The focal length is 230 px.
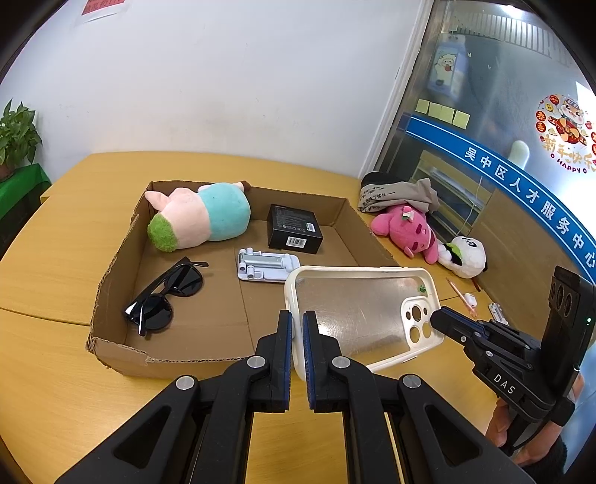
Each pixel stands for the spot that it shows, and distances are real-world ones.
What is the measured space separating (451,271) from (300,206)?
54.8 cm

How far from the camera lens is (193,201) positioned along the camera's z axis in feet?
1.090

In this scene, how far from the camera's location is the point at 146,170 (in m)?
0.583

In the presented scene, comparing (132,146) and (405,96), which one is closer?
(132,146)

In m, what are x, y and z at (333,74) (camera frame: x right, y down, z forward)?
(0.165, -0.772, 0.730)

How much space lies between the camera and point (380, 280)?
0.559 ft

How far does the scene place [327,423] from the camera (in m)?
0.220

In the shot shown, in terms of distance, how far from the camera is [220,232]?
1.222 feet

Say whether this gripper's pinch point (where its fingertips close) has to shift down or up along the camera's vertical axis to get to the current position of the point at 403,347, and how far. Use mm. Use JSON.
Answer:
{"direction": "down", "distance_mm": 35}

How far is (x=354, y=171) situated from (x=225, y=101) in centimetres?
72.1

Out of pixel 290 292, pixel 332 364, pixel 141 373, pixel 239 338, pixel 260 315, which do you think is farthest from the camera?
pixel 260 315

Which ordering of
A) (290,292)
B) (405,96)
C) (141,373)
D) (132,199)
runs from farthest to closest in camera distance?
(405,96) > (132,199) > (141,373) > (290,292)

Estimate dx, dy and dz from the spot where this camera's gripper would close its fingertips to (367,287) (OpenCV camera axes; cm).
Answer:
(5.4, -1.2, 3.2)

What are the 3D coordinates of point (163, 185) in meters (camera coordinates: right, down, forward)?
(-0.254, -0.137, 0.375)

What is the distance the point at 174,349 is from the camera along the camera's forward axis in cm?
23.4

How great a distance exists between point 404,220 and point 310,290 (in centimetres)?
53.6

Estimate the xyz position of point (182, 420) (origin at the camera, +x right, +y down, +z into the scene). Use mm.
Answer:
(-31, 45, 46)

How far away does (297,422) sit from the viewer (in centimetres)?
21.6

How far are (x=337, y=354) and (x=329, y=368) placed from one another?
0.012m

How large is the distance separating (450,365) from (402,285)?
0.318 meters

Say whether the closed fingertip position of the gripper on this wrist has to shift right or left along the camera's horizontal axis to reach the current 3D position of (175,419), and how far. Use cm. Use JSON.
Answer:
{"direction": "left", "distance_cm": 3.3}

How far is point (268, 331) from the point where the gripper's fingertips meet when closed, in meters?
0.186

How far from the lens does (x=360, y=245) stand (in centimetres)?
48.3

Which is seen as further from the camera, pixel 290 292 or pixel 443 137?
pixel 443 137

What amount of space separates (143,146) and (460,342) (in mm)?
1071

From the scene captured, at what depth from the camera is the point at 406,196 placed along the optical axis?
66.4cm

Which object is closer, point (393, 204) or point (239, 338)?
point (239, 338)
